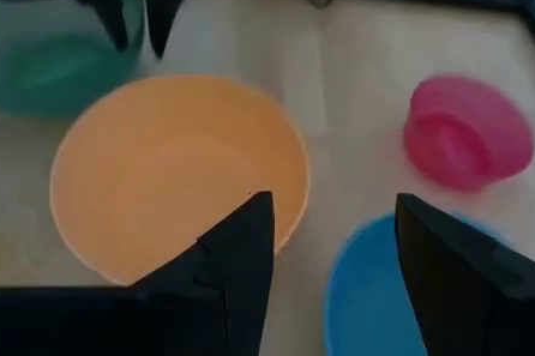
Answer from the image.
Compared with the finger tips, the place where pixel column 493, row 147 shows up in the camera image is higher.
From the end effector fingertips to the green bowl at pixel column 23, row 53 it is 39.6 centimeters.
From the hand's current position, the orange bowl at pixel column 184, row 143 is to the left.
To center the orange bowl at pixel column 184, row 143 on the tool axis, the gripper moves 10.6 centimeters left and 6.4 centimeters down.
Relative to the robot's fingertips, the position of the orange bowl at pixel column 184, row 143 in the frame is higher.
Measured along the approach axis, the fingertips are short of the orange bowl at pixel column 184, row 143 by 22.5 centimeters.
